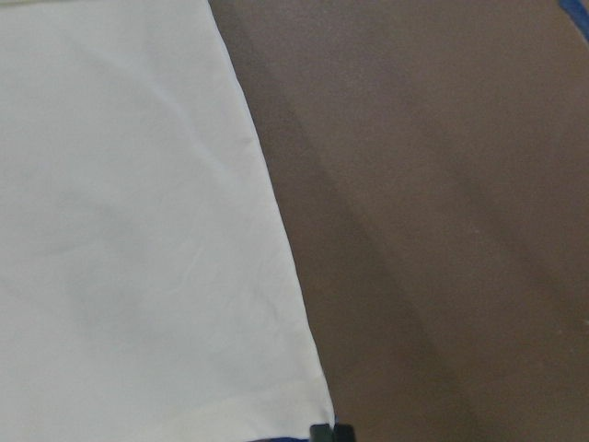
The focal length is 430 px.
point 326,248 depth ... 8 in.
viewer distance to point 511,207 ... 8 in.
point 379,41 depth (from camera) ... 8 in.
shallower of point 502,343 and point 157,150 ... Point 502,343.
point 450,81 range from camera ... 8 in.
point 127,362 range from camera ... 8 in.
